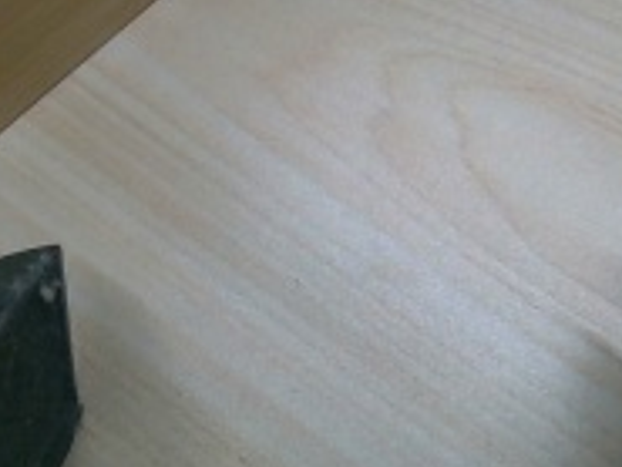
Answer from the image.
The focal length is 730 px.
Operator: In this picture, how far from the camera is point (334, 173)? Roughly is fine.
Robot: That's 5 inches.
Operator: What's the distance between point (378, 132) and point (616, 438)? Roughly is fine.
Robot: Approximately 2 inches.
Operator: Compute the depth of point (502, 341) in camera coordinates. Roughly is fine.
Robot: Maybe 4 inches.
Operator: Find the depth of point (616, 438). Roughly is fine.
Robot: 4 inches or so.
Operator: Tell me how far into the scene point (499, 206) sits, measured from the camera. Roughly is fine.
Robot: Approximately 5 inches.
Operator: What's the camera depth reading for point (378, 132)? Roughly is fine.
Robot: 5 inches.
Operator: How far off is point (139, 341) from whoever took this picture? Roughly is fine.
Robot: About 4 inches from the camera.
